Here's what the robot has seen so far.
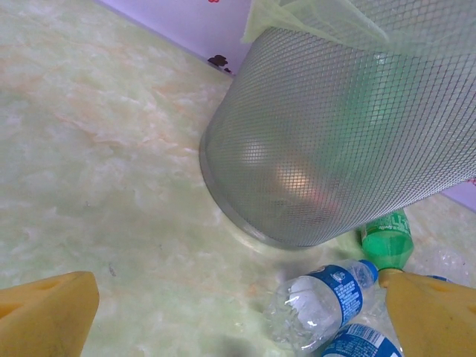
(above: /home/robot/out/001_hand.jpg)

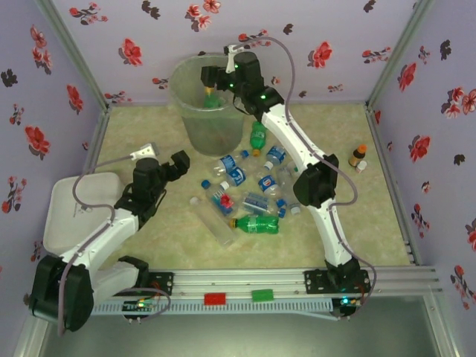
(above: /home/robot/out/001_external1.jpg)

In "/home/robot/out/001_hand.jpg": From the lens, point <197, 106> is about 395mm away.
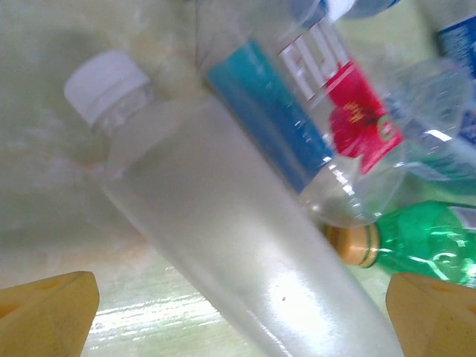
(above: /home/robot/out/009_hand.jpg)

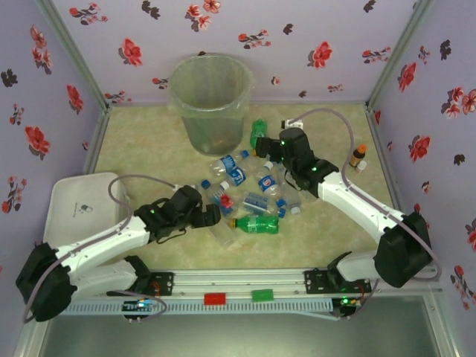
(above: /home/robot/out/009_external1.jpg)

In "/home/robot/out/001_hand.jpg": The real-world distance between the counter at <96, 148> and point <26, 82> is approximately 96mm.
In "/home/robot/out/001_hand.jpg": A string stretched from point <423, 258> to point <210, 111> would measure 414mm.
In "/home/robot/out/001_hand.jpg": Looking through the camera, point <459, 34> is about 133mm away.
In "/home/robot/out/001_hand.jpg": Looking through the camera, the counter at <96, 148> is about 285mm away.
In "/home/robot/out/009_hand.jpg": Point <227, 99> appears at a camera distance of 156mm.
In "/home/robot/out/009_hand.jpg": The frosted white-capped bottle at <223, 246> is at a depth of 109mm.
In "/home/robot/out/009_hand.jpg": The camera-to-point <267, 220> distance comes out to 114mm.
